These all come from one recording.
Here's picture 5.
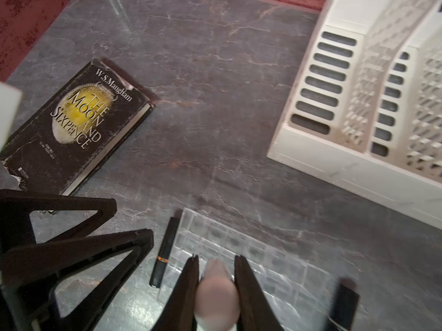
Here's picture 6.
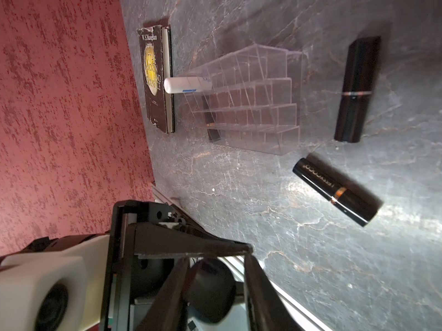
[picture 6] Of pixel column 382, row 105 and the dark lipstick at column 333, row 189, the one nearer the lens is pixel column 382, row 105.
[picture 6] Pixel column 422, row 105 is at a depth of 5.5 inches.
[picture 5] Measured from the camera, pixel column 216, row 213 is 10.3 inches away.
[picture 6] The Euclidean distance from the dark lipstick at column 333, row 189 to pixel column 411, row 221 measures 2.3 inches.
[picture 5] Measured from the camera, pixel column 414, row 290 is 9.0 inches away.
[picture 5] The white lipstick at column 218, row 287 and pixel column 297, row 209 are 8.4 inches apart.
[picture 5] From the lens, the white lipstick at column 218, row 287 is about 2.9 inches away.
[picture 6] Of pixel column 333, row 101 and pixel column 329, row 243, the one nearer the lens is pixel column 333, row 101.
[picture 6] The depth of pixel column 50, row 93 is 21.0 inches.
